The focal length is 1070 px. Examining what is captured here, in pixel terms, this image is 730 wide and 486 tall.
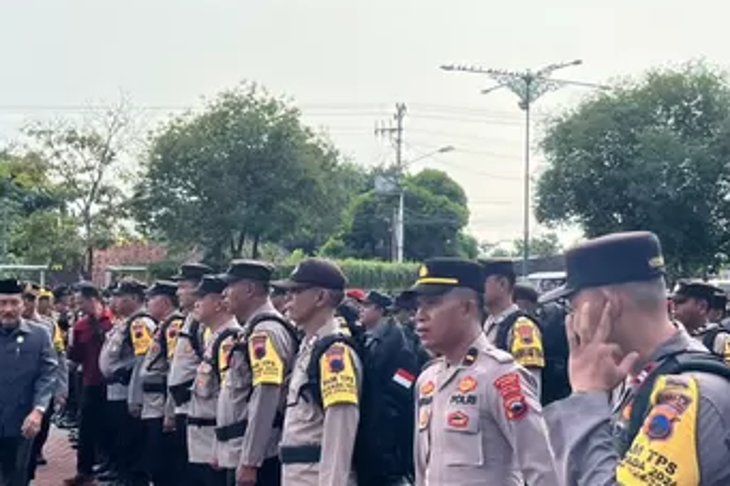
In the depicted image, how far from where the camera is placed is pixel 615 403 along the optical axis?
301cm

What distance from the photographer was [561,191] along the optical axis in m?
38.3

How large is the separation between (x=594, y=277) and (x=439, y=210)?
235 ft

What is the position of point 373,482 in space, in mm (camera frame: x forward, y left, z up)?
(5514, -53, -1214)

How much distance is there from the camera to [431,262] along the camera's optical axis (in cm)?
476

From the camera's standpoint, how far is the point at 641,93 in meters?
37.6

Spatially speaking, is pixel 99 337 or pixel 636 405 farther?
pixel 99 337

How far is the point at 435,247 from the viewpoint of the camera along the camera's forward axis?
72069 millimetres

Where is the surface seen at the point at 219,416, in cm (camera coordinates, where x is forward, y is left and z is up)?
(684, 88, -107)

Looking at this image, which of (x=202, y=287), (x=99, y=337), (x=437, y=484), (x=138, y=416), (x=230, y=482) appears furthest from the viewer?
(x=99, y=337)

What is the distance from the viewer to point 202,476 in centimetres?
776

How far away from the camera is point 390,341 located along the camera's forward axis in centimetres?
636

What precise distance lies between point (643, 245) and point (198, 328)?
6.27m

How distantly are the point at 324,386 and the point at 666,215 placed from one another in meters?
32.3

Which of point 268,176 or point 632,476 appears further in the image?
point 268,176

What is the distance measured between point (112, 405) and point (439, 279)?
26.0ft

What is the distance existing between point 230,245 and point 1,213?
13946 millimetres

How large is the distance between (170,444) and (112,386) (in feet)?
7.81

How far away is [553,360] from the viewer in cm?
854

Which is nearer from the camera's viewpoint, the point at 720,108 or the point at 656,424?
the point at 656,424

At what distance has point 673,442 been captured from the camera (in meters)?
2.49

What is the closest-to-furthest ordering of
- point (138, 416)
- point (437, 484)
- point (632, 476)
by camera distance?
point (632, 476)
point (437, 484)
point (138, 416)

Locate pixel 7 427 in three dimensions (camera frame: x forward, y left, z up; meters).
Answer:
(9.19, 2.87, -1.49)
